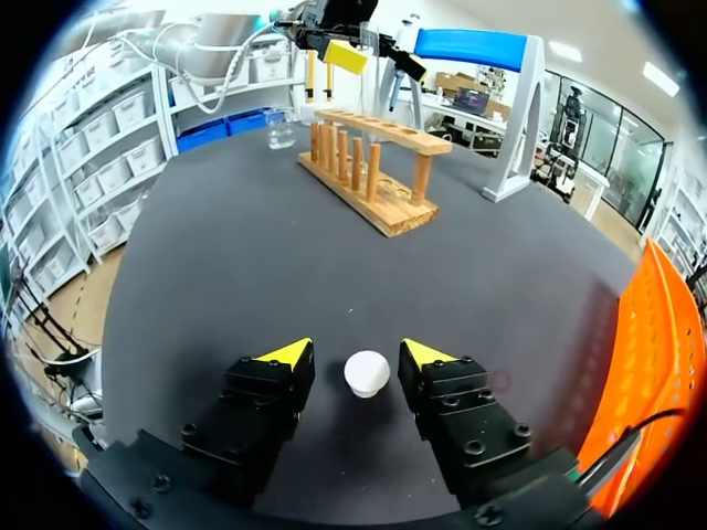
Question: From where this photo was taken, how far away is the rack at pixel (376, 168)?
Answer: 0.209 m.

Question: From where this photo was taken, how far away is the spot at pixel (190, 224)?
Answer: 0.231 m.

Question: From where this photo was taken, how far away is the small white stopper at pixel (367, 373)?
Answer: 0.098 m.

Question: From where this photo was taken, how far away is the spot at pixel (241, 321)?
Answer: 0.144 m.

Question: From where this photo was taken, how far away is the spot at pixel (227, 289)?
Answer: 0.164 m.

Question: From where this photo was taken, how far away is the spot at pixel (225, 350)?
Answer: 0.127 m.

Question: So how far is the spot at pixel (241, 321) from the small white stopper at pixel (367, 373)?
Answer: 0.097 m.

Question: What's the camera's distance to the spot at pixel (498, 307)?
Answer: 0.155 m.

